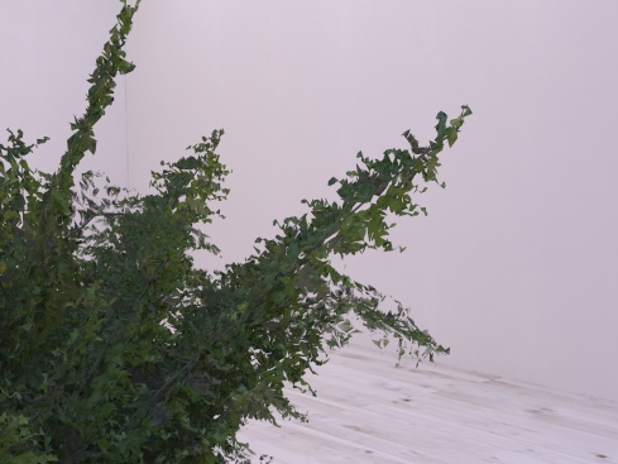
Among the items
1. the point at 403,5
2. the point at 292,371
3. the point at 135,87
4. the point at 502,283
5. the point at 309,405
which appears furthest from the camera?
the point at 135,87

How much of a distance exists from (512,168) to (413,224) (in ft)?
2.15

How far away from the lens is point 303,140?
5876 millimetres

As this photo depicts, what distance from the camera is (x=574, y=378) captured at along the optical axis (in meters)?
4.60

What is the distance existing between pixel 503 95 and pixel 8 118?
3370mm

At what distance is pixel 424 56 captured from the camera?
16.9ft

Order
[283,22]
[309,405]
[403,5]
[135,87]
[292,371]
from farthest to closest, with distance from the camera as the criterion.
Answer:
[135,87] > [283,22] > [403,5] > [309,405] > [292,371]

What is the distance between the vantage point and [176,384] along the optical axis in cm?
50

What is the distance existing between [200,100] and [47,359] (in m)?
6.19

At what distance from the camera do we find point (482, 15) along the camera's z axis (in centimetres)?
485

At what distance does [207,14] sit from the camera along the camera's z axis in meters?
6.50

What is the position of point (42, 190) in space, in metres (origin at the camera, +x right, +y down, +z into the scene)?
(-1.68, -0.26, 6.99)

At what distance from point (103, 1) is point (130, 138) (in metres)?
0.90

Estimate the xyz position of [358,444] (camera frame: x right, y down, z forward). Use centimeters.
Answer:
(17, 73, 388)

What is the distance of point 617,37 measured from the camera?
14.2 ft

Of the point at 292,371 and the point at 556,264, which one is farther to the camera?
the point at 556,264

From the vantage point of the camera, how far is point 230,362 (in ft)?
1.73

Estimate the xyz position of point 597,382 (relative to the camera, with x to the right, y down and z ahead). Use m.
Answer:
(1.14, 0.59, 4.51)

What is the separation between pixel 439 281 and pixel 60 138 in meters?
2.99

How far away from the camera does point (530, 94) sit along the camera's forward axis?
15.3ft

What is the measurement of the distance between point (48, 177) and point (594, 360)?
4.21 metres

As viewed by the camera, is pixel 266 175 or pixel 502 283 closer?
pixel 502 283
